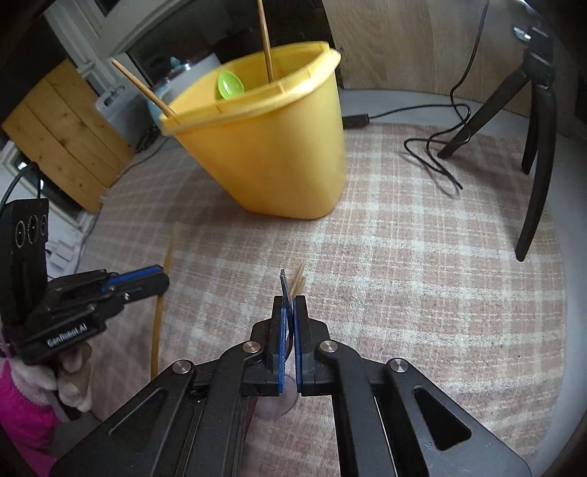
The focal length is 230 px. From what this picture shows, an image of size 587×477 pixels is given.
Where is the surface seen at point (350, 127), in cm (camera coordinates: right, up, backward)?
(8.3, 16.0, -27.5)

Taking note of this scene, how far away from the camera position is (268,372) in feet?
0.232

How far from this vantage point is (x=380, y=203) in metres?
0.208

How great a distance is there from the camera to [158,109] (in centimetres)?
31.7

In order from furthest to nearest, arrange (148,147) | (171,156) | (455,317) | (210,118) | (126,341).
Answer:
(148,147)
(171,156)
(126,341)
(455,317)
(210,118)

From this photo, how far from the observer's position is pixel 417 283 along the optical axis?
162mm

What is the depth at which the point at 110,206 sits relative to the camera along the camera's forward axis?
1.397 ft

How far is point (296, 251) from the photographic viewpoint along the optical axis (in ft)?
0.699

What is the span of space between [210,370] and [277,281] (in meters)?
0.136

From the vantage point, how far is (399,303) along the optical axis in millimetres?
161

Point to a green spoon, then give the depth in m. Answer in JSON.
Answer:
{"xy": [229, 85], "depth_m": 0.186}

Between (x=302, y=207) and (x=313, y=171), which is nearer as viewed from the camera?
(x=313, y=171)

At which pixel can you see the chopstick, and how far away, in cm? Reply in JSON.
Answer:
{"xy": [158, 323], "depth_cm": 22.4}

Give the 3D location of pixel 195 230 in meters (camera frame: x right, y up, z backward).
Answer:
(-0.119, 0.017, -0.271)

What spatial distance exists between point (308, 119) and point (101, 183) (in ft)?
2.133

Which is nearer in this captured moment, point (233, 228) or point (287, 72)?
point (287, 72)

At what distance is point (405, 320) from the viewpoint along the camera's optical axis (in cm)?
15.3

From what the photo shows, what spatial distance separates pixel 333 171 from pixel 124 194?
1.601 ft

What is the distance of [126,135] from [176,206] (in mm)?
471
